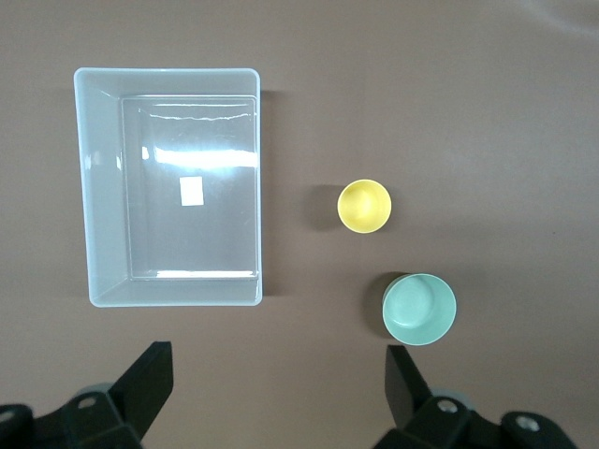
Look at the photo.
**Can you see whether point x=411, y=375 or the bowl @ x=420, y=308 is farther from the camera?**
the bowl @ x=420, y=308

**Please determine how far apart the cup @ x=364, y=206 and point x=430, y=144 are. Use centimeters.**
14.8 cm

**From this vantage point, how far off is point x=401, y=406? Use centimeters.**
12.4 cm

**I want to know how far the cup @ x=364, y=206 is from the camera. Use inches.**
23.4 in

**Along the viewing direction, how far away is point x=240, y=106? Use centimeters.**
57.2 cm

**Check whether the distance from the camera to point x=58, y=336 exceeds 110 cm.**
no

